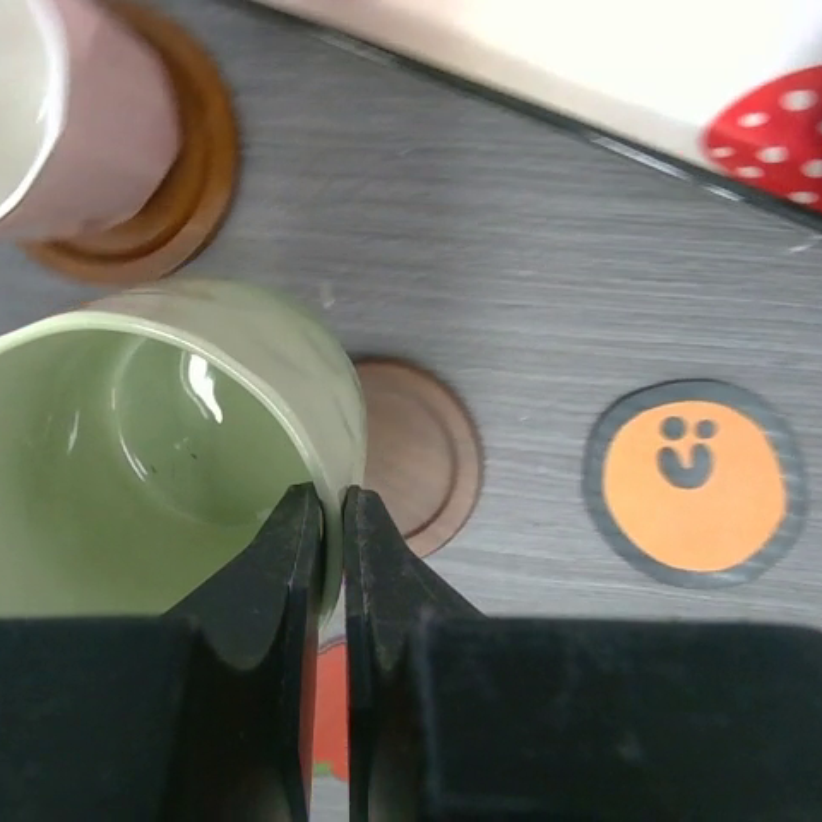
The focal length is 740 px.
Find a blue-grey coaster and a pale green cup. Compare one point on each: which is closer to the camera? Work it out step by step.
Blue-grey coaster: pixel (696, 497), depth ≈ 29.6 cm
Pale green cup: pixel (120, 432), depth ≈ 19.3 cm
Comparison: 19.3 < 29.6
Closer to the camera: pale green cup
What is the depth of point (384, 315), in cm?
30.1
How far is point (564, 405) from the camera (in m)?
0.298
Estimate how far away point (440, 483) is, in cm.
30.6
